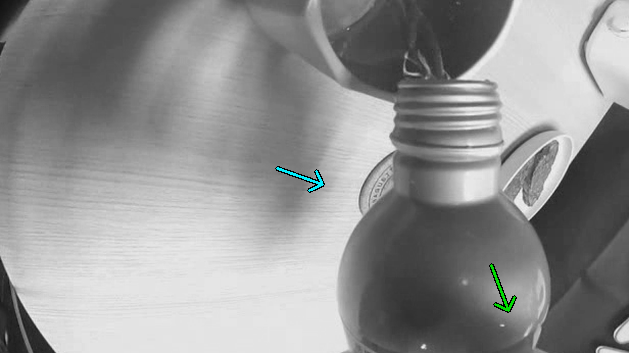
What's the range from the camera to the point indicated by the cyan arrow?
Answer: 12.7in.
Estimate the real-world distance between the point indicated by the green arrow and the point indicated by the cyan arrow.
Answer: 10.3in.
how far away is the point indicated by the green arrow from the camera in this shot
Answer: 2.5in.
